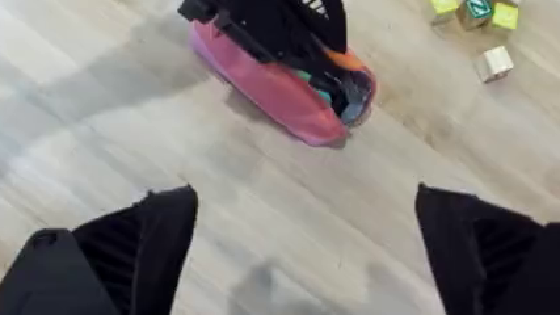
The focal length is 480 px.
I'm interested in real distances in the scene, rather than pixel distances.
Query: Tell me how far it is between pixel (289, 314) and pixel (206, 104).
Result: 25.8cm.
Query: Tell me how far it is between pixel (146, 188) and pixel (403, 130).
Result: 30.9cm.
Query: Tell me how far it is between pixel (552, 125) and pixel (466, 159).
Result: 12.7cm.
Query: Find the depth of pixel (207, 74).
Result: 58.0cm.
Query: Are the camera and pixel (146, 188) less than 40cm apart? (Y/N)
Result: N.
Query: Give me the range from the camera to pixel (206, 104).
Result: 57.2cm.
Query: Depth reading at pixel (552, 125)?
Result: 59.1cm.
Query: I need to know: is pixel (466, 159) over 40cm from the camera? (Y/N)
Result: Y.
